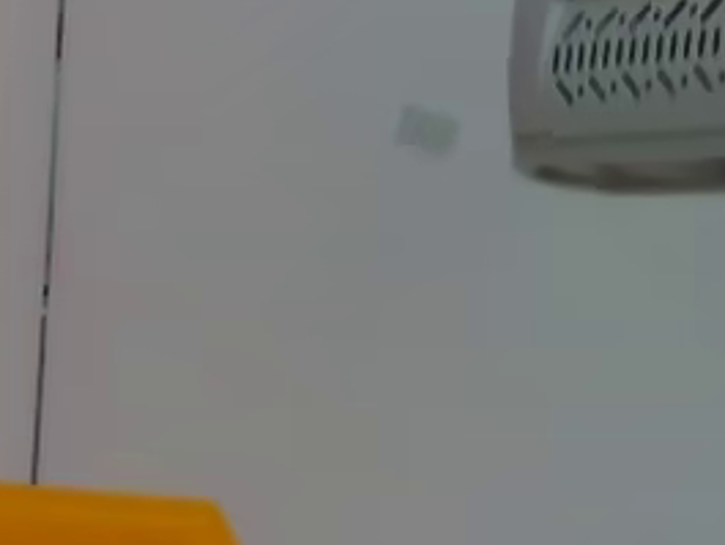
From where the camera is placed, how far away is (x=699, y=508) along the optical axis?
2.684 ft

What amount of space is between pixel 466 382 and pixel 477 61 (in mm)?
163

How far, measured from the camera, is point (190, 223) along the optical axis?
2.887 feet

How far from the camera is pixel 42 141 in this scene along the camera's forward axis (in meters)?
0.888

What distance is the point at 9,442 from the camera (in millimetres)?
883

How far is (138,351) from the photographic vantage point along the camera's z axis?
2.913 ft

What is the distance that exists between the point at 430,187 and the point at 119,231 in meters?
0.167

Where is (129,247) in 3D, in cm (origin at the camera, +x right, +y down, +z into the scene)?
(-12.0, -1.3, 88.8)

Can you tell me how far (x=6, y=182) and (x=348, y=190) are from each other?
6.64 inches

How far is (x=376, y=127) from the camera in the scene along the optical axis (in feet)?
2.808

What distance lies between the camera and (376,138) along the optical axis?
2.808 feet

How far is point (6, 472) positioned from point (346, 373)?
0.180 meters

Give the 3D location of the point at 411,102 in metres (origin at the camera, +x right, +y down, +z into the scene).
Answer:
(0.025, -0.087, 0.851)

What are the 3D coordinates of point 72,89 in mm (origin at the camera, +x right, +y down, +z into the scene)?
(-150, -96, 892)

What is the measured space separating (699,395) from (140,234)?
0.301m

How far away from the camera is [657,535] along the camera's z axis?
82.3 centimetres

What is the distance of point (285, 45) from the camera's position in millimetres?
866

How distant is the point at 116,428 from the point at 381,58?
0.238m
